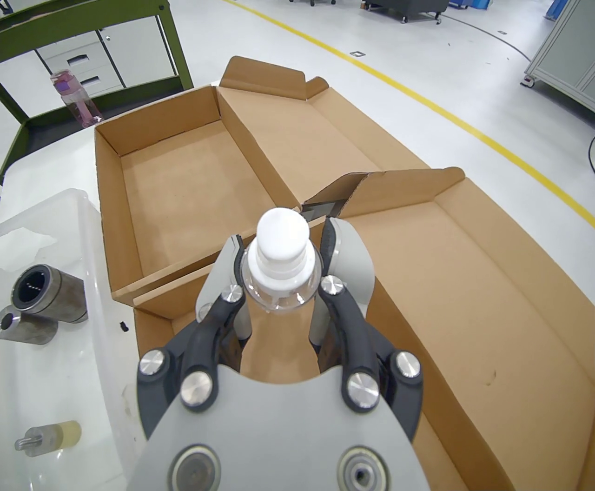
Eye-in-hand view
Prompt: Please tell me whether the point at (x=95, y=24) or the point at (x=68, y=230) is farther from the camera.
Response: The point at (x=95, y=24)

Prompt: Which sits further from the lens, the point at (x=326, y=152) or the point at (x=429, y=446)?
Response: The point at (x=326, y=152)

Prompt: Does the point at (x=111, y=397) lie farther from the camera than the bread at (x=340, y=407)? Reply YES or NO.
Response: I can't tell, because I don't see any bread.

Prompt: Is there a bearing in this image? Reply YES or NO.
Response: YES

